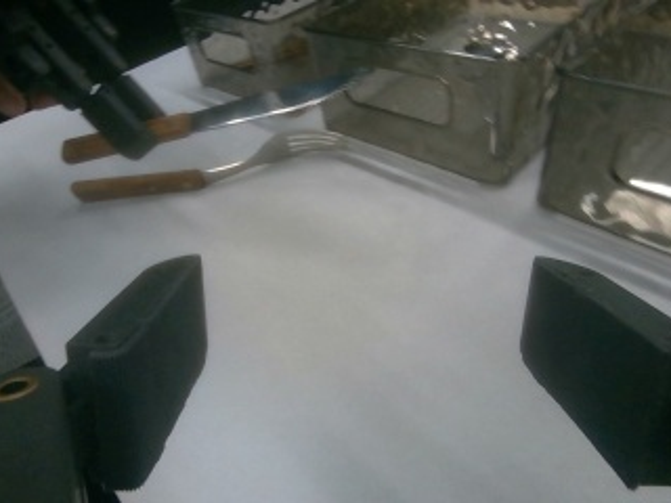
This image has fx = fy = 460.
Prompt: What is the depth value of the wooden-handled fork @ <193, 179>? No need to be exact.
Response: 316 mm

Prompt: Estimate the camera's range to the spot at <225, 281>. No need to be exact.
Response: 251 mm

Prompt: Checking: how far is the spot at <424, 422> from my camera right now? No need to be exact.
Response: 179 mm

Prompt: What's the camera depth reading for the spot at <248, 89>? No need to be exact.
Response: 399 mm

